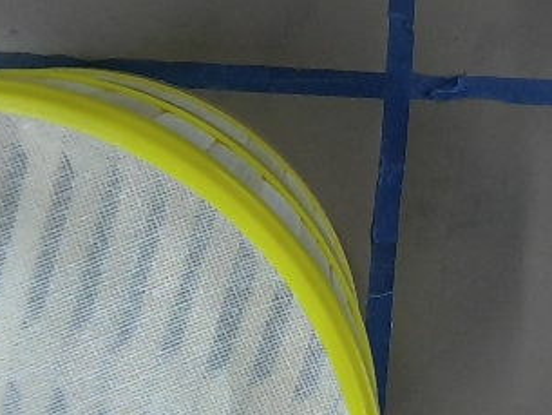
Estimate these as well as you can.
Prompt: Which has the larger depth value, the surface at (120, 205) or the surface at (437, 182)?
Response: surface at (437, 182)

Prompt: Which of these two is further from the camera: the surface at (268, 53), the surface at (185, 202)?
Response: surface at (268, 53)

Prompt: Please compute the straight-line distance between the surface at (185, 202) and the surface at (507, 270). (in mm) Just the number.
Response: 151

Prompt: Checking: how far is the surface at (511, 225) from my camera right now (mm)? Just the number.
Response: 327

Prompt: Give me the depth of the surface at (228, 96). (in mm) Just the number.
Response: 322

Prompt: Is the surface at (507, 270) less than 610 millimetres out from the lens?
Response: Yep

